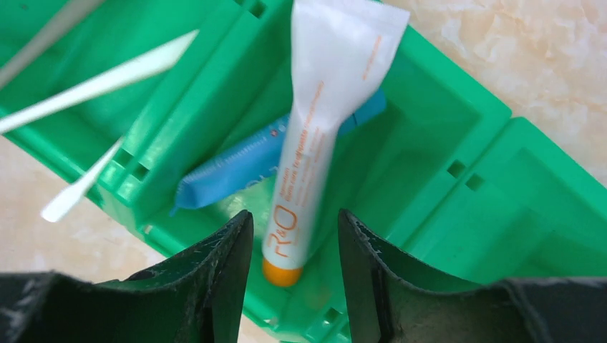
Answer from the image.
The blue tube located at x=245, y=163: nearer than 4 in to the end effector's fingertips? Yes
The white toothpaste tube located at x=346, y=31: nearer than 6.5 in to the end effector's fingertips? Yes
